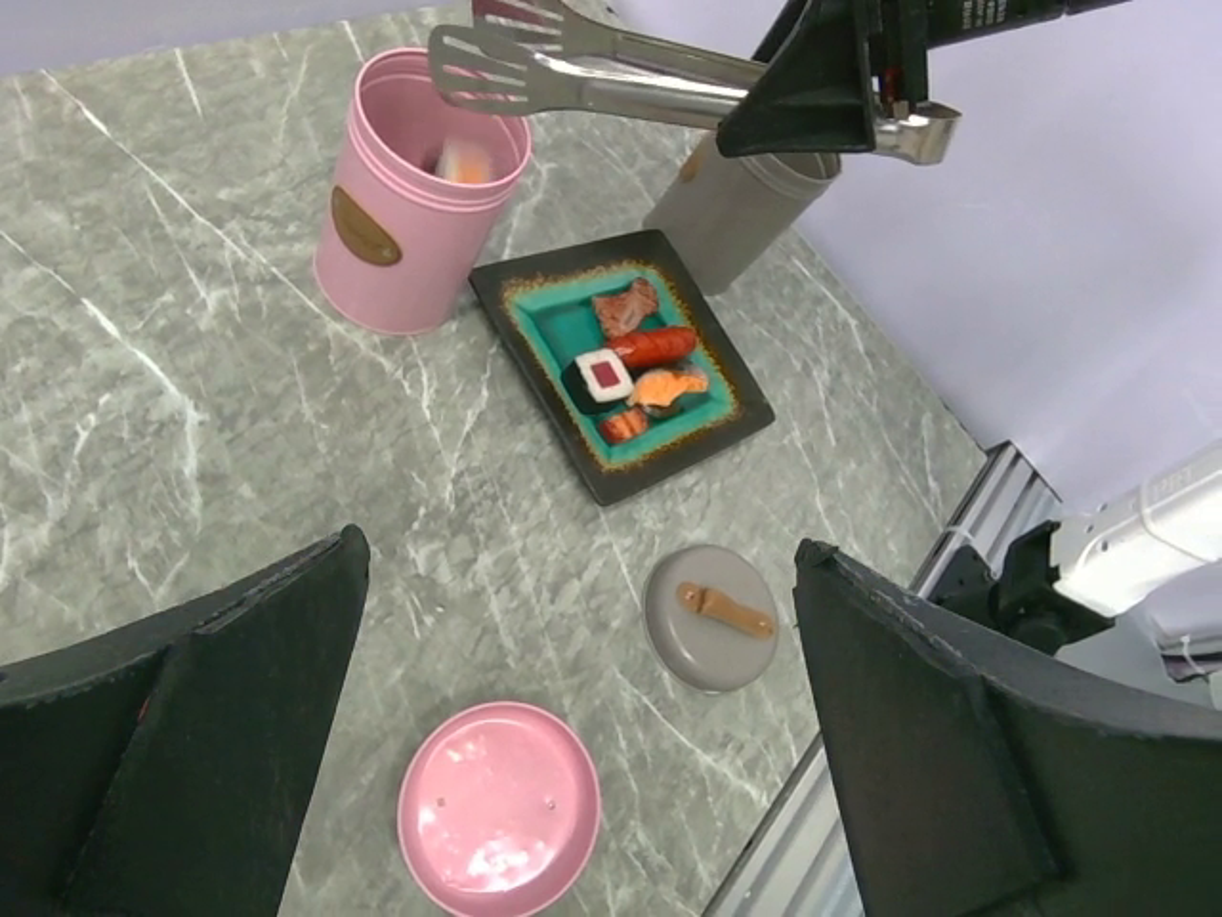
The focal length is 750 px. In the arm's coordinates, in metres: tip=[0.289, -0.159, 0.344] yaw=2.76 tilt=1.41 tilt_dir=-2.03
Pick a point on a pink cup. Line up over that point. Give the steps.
Pink cup: pixel (405, 230)
Going straight down, the gripper lands at: (330, 757)
Gap right in the image ≈ -0.026 m (measured in the arm's xy plane; from this camera angle, the point appears right of the landing spot)
Gap up in the image ≈ 0.278 m
Image right, in the arm's axes = (cos(yaw), sin(yaw)) = (cos(2.76), sin(2.76)) = (-0.928, 0.372)
Image up, in the arm's axes = (-sin(yaw), cos(yaw)) = (-0.372, -0.928)
Move = gap right × image right + gap up × image up = -0.026 × (-0.928, 0.372) + 0.278 × (-0.372, -0.928) = (-0.079, -0.268) m
Target = tip + move = (0.289, -0.159) + (-0.079, -0.268) = (0.210, -0.427) m
Length of the move = √((-0.079)² + (-0.268)²) = 0.279 m
Lined up before moving (within 0.02 m)? 0.279 ≥ 0.02, so no
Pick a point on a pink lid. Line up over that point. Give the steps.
Pink lid: pixel (499, 797)
Going straight down, the gripper lands at: (330, 757)
Gap right in the image ≈ 0.096 m
Gap up in the image ≈ -0.015 m
Image right, in the arm's axes = (cos(yaw), sin(yaw)) = (cos(2.76), sin(2.76)) = (-0.928, 0.372)
Image up, in the arm's axes = (-sin(yaw), cos(yaw)) = (-0.372, -0.928)
Move = gap right × image right + gap up × image up = 0.096 × (-0.928, 0.372) + (-0.015) × (-0.372, -0.928) = (-0.084, 0.050) m
Target = tip + move = (0.289, -0.159) + (-0.084, 0.050) = (0.205, -0.109) m
Length of the move = √((-0.084)² + 0.050²) = 0.098 m
Lined up before moving (within 0.02 m)? 0.098 ≥ 0.02, so no
